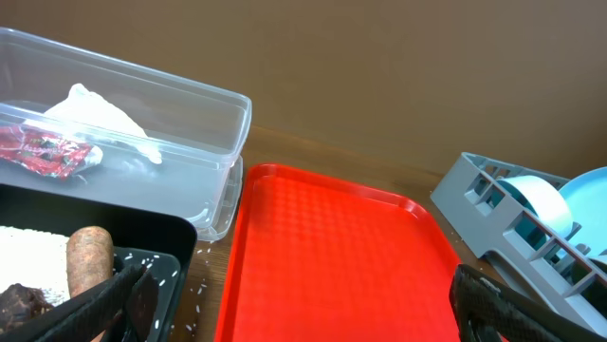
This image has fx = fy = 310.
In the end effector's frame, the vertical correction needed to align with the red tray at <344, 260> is 18.2 cm down.
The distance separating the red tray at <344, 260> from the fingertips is 28.2 cm.
